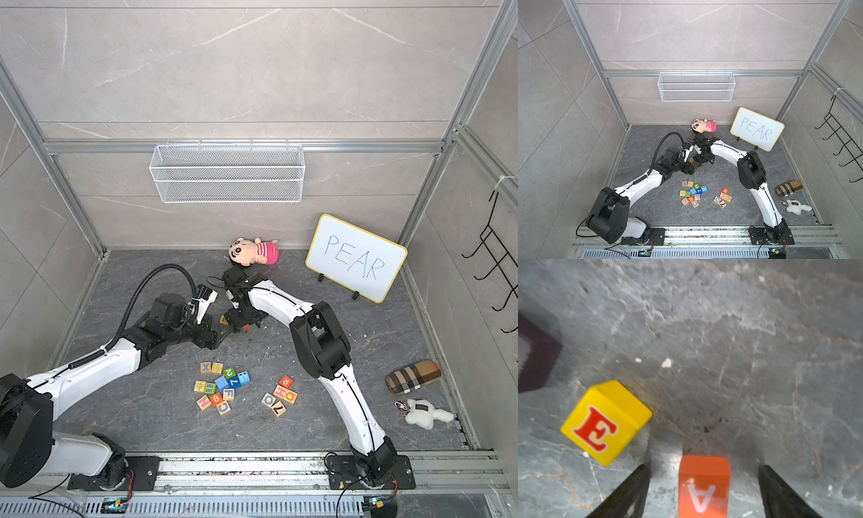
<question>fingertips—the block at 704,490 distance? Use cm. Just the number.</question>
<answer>1.9</answer>
